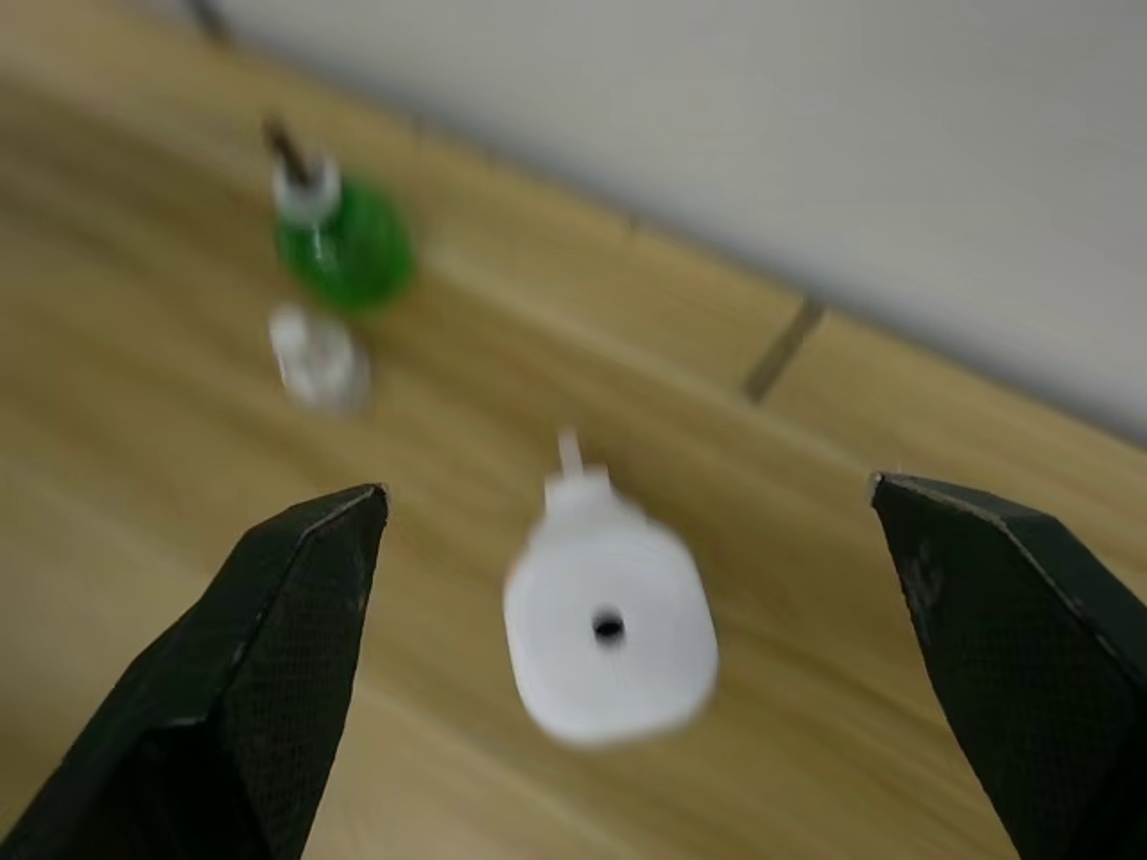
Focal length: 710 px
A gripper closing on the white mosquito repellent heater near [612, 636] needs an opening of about 2 inches.
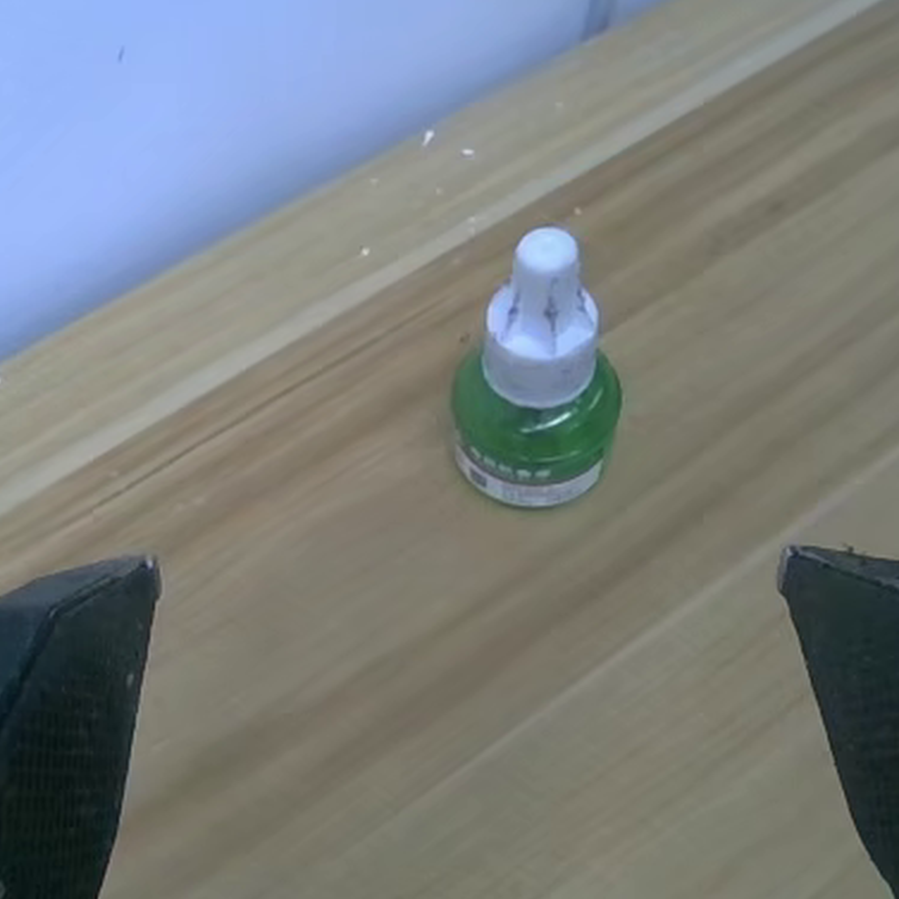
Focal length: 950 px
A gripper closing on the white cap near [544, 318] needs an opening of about 1 inch.
